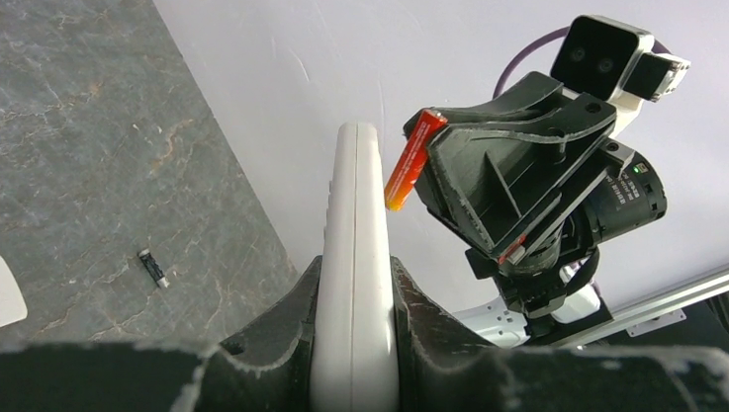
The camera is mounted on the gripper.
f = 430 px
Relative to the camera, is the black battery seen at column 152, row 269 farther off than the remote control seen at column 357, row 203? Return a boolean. True
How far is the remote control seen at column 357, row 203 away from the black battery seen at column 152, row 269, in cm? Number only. 36.6
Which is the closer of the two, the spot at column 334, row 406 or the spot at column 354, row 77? spot at column 334, row 406
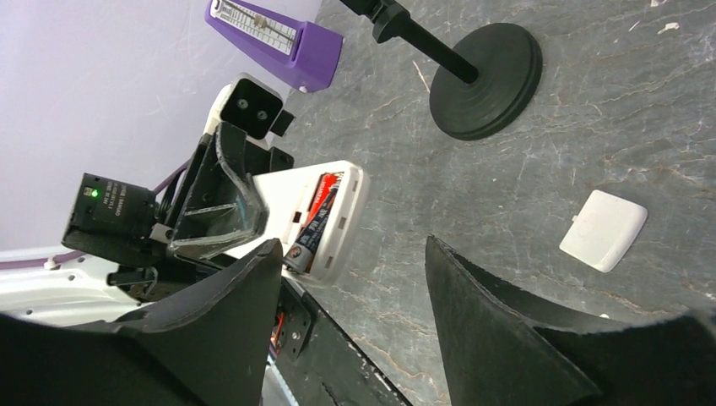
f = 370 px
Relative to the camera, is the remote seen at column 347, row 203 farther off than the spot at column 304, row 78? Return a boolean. False
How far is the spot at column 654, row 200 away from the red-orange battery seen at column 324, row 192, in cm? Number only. 21.6
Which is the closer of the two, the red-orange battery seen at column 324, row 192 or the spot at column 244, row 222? red-orange battery seen at column 324, row 192
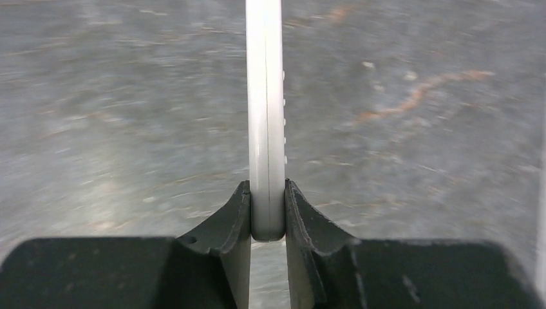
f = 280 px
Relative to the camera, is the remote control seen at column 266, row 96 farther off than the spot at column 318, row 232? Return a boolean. True
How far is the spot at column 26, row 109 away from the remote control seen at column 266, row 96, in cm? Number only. 20.1
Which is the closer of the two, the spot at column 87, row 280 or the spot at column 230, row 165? spot at column 87, row 280
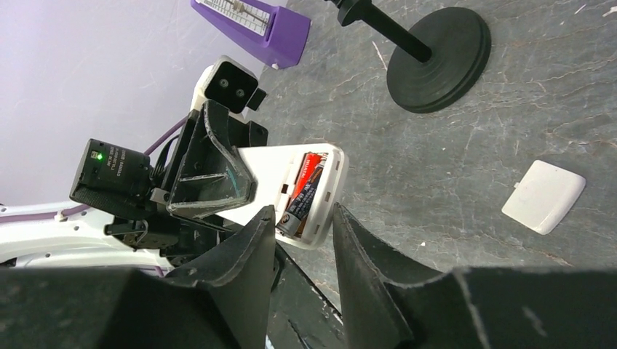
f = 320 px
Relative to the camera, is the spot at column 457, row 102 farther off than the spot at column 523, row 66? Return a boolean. True
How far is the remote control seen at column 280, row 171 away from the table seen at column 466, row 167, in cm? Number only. 19.5
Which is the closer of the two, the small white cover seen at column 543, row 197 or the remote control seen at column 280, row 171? remote control
